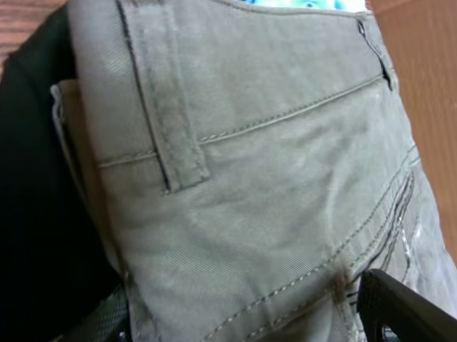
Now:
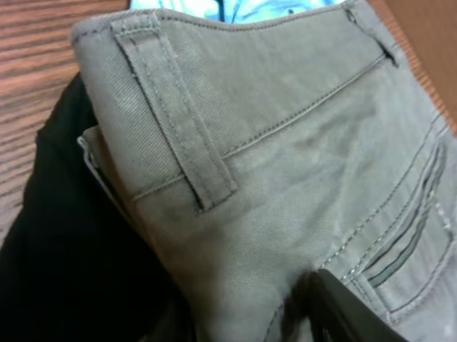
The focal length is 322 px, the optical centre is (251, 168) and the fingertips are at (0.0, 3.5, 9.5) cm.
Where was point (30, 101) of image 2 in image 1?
out of view
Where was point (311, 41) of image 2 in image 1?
[325, 39]
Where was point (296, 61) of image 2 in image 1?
[307, 55]
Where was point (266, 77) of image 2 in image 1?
[272, 65]
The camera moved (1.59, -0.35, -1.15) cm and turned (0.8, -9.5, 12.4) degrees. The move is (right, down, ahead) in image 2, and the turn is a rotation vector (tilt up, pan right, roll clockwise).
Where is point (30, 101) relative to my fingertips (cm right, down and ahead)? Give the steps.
Match in image 1: out of view, so can't triangulate
Depth ≈ 11.6 cm
Right of the camera ≈ -8.1 cm
Down from the camera ≈ -2.5 cm
From the fingertips = (right, down, depth) − fingertips = (-8.1, -2.5, 11.6) − (0.0, 3.5, 9.5) = (-8.1, -6.0, 2.1) cm
Between the fingers? no
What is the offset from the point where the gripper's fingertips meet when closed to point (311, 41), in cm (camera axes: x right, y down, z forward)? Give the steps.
Match in image 1: (325, 39)
Lens distortion: small
With the camera's turn undone = (325, 39) rotated by (-0.8, 9.5, -12.4) degrees = (352, 19)
Shift in x = 352 − 311 = 41 px
Pixels from centre = 352 − 251 = 101 px
Depth = (focal length × move right − pixels from centre × move ahead) ÷ shift = (322 × 1.59 − 101 × (-1.15)) ÷ 41 = (511.98 − (-116.15)) ÷ 41 = 628.13 ÷ 41 = 15.3 cm
Right of the camera = (x − centre x) × depth ÷ focal length = (311 − 251) × 15.3 ÷ 322 = 2.9 cm
Down from the camera = (y − centre y) × depth ÷ focal length = (41 − 168) × 15.3 ÷ 322 = -6.0 cm
From the fingertips = (right, down, depth) − fingertips = (2.9, -6.0, 15.3) − (0.0, 3.5, 9.5) = (2.9, -9.5, 5.8) cm
Between the fingers? no
